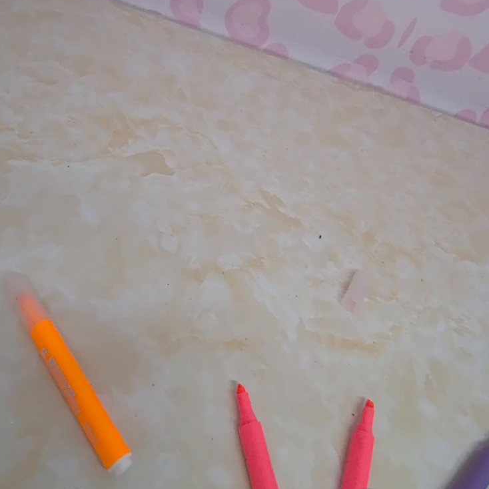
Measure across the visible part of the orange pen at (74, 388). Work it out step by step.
Physical size: about 14.4 cm
Edges: (8, 274), (123, 470)
Size in pixels = sqrt((123 - 8)^2 + (470 - 274)^2) = 227 px
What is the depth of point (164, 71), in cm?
46.9
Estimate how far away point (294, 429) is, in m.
0.30
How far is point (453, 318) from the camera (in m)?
0.40
